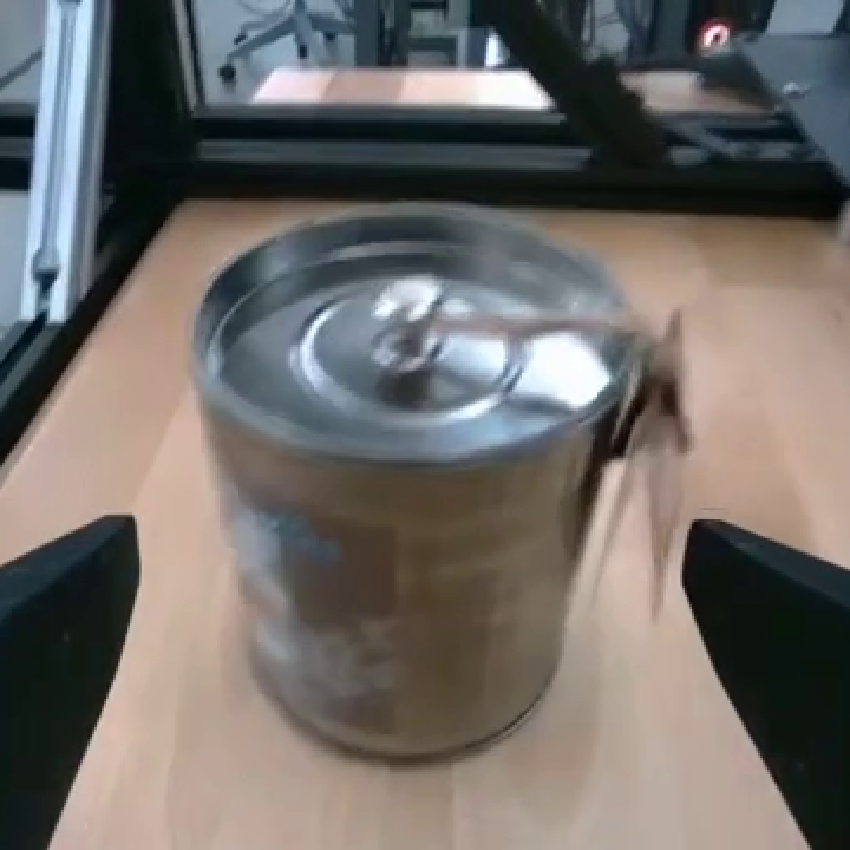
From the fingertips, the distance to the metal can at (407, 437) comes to 1.6 cm.
